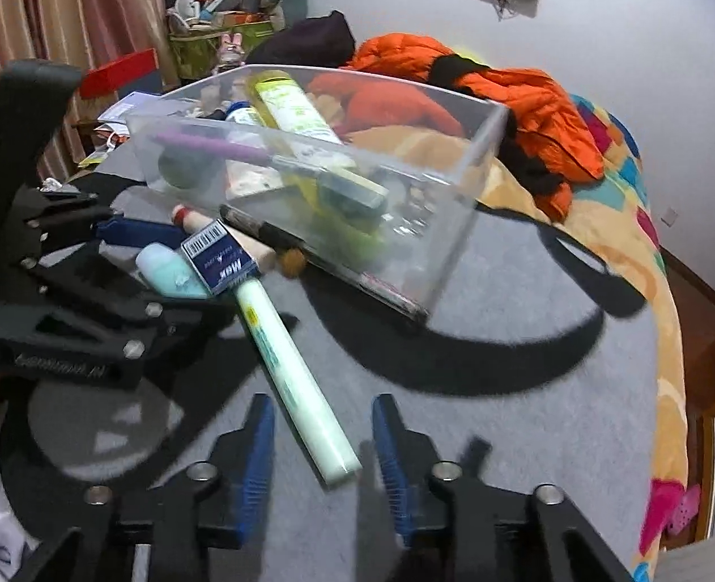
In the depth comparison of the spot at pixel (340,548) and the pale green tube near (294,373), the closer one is the spot at pixel (340,548).
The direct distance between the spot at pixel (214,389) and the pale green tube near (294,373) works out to 41 millimetres.
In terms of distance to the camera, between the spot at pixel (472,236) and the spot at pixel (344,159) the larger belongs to the spot at pixel (472,236).
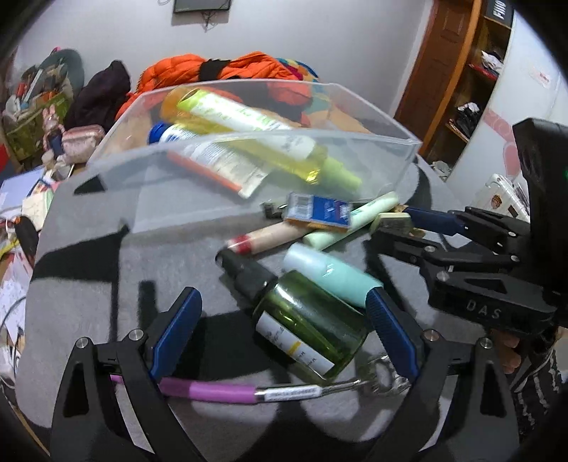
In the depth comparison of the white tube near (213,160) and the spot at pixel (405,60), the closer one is the white tube near (213,160).
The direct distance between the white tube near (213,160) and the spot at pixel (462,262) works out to 158 millimetres.
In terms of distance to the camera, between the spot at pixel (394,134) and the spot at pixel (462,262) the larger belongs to the spot at pixel (394,134).
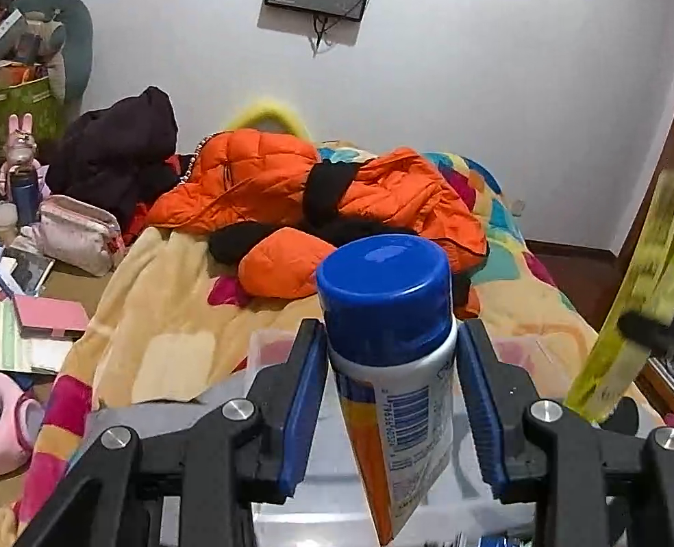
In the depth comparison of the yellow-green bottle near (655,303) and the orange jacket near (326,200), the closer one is the yellow-green bottle.
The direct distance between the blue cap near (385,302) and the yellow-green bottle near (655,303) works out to 167 millimetres.
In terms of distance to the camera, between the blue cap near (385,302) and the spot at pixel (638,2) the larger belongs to the spot at pixel (638,2).
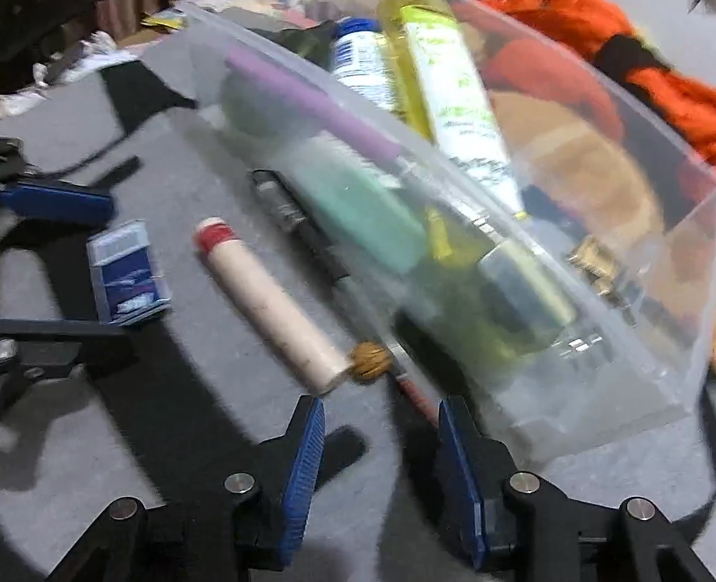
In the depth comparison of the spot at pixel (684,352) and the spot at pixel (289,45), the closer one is the spot at pixel (684,352).
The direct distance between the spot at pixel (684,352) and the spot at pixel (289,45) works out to 229 millimetres.
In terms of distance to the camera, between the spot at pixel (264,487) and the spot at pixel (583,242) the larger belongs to the spot at pixel (583,242).
